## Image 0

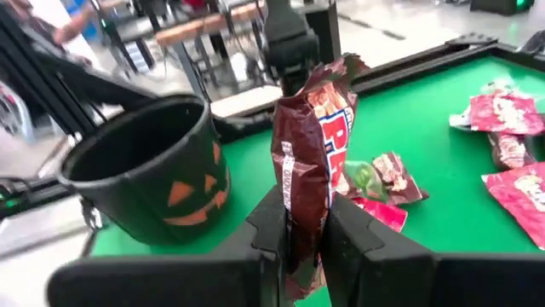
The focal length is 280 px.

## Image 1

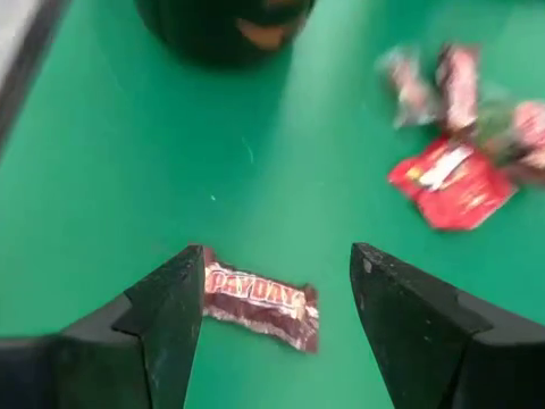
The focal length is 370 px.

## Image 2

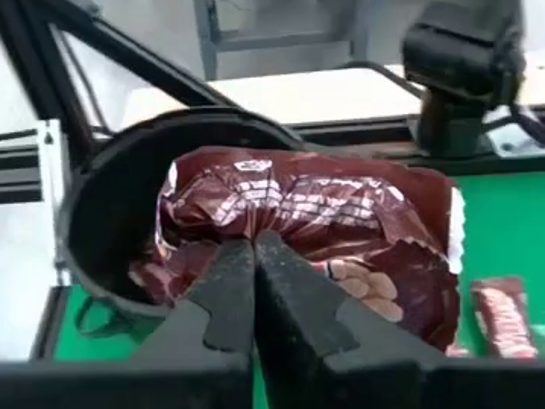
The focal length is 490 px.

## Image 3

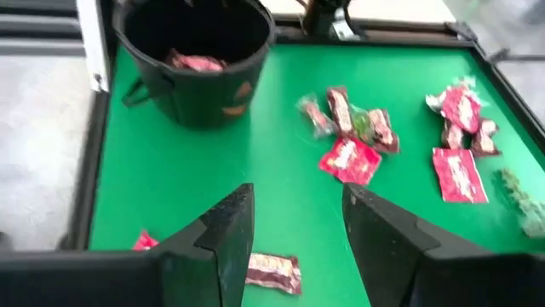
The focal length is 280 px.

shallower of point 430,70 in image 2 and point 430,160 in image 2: Point 430,70 in image 2
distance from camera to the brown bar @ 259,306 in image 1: 9.3 in
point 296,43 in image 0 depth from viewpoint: 16.4 in
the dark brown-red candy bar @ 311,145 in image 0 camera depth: 3.1 in
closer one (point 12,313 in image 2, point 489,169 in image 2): Point 489,169 in image 2
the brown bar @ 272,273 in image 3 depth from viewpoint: 11.8 in
